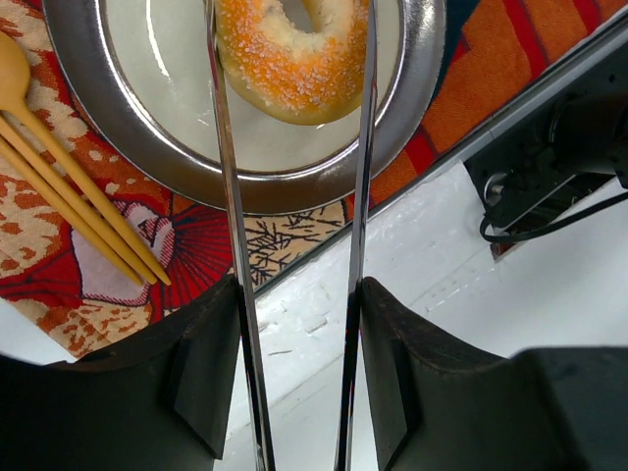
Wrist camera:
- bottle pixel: Not in this picture.
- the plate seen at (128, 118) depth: 21 centimetres.
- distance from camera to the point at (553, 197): 35 centimetres.
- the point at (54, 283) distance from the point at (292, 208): 16 centimetres.
